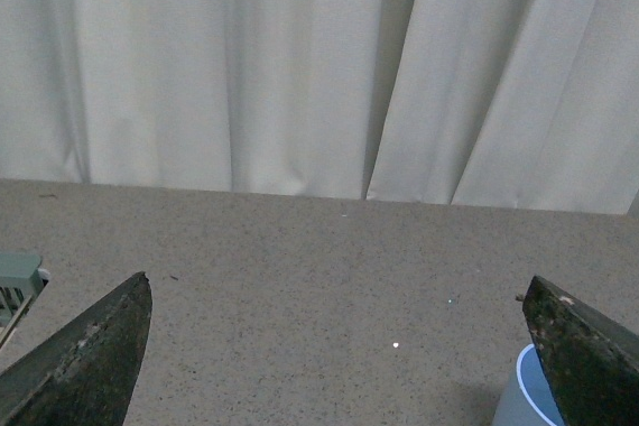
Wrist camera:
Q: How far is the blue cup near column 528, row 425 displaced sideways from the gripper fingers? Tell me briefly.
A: It comes to 14.1 cm to the right.
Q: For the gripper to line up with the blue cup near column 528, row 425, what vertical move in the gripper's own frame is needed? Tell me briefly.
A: The blue cup near column 528, row 425 is 19.3 cm down.
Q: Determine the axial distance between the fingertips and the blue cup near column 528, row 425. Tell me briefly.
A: 9.8 cm more.
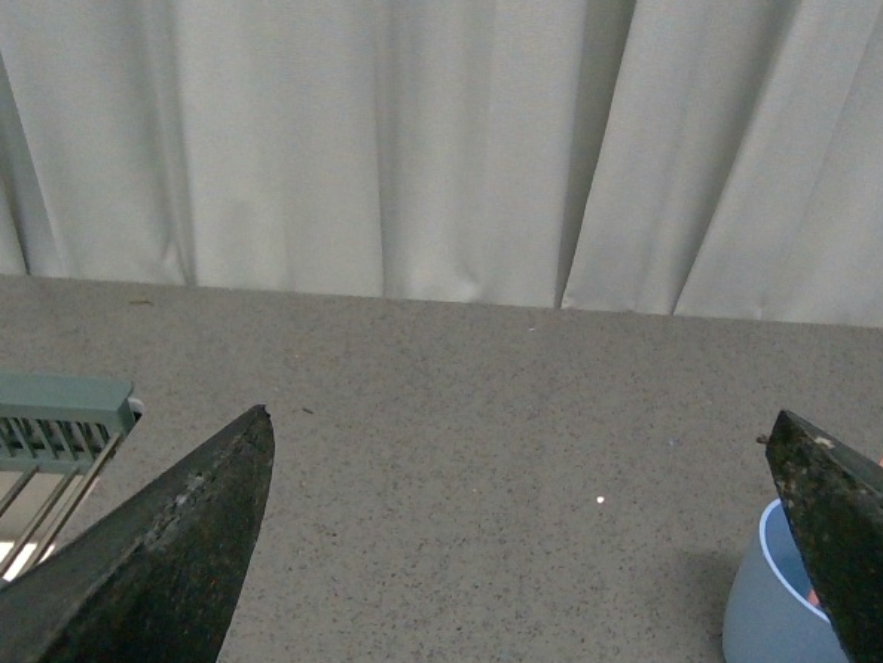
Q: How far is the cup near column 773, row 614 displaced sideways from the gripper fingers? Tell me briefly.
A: It comes to 14.3 cm to the right.
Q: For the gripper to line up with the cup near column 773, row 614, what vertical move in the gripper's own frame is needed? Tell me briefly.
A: The cup near column 773, row 614 is 19.8 cm down.
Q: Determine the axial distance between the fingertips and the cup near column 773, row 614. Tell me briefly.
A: 9.8 cm more.
